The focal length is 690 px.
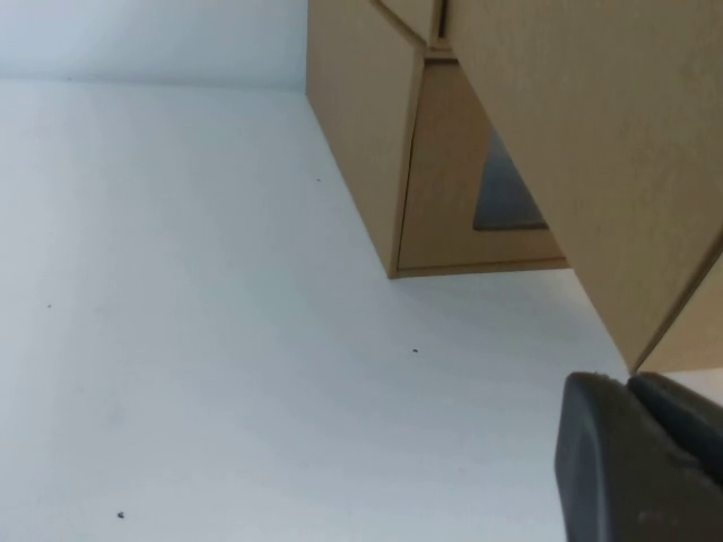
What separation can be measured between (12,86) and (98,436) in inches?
19.30

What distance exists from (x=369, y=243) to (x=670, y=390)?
359 millimetres

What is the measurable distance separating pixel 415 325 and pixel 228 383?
109 millimetres

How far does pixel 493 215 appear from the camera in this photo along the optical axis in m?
0.44

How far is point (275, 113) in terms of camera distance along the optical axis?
0.64 metres

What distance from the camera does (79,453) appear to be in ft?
0.99

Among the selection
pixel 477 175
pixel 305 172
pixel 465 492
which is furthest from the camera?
pixel 305 172

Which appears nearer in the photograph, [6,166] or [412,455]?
[412,455]

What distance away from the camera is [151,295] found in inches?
15.81

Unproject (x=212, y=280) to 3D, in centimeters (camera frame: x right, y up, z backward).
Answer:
(-9.2, -0.2, -41.6)

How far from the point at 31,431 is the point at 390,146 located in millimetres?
240

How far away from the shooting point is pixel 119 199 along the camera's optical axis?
1.618ft

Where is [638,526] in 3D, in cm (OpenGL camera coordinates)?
(2.9, -2.7, -7.5)

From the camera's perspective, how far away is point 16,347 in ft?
1.18

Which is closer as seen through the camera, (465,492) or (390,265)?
(465,492)

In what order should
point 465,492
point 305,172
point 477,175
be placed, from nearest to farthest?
point 465,492 < point 477,175 < point 305,172

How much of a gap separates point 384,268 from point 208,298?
0.11 meters

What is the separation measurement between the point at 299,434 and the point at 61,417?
11.1 centimetres

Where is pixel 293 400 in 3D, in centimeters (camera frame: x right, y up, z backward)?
(-3.5, -5.9, -33.1)

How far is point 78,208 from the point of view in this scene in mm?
480

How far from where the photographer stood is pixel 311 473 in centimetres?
29.3

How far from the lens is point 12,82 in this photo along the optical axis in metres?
0.68

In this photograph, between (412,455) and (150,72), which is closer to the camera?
(412,455)
